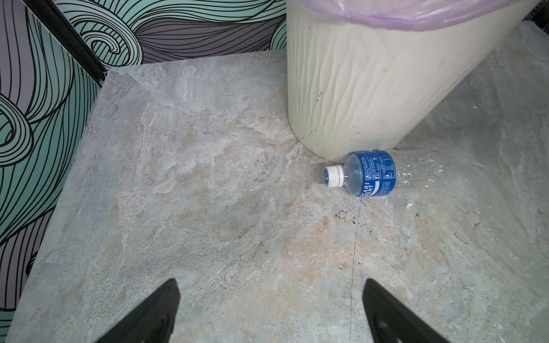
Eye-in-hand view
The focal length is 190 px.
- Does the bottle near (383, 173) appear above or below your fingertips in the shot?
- above
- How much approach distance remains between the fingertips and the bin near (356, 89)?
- 6.4 in
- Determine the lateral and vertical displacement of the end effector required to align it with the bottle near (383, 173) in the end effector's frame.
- right by 6.2 in and down by 1.1 in
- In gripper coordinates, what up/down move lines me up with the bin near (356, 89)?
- up by 2.9 in
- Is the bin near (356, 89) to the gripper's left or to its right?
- right
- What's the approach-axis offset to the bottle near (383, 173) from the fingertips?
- 6.8 in
